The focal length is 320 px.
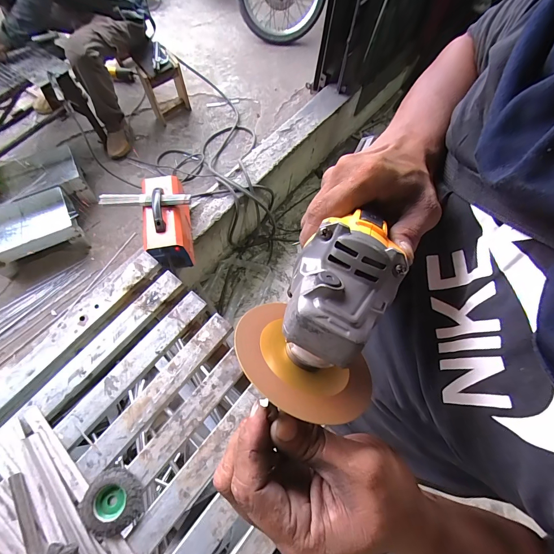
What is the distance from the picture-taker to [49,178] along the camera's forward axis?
138.9 cm

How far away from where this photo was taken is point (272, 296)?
159.2 centimetres

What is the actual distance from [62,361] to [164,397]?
0.768 ft

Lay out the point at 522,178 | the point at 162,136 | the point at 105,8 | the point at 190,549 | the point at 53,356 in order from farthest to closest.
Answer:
1. the point at 162,136
2. the point at 105,8
3. the point at 53,356
4. the point at 190,549
5. the point at 522,178

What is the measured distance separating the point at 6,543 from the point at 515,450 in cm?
72.6

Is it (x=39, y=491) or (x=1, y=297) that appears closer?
(x=39, y=491)

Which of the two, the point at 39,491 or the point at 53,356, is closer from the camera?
the point at 39,491

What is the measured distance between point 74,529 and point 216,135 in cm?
161.4

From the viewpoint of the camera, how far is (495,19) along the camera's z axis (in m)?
0.323

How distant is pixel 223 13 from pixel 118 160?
1.029m

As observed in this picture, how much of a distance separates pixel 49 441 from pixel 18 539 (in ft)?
0.469

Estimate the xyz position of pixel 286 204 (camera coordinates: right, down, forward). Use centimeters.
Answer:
(4.5, -40.7, 178.0)

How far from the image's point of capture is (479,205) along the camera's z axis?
255mm

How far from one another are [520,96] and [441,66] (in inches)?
8.11

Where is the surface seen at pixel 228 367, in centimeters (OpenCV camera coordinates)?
(-9.9, 18.2, 62.5)

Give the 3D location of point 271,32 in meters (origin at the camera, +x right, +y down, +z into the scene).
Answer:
(-0.036, -1.286, 1.685)

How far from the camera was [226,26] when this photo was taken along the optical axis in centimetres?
173.8

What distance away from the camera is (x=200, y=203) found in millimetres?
1348

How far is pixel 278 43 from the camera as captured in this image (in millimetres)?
1747

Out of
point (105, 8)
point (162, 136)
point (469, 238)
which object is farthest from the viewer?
point (162, 136)

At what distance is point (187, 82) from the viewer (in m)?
1.677

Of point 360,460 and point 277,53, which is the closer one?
point 360,460

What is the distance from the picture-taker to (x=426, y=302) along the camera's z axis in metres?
0.288
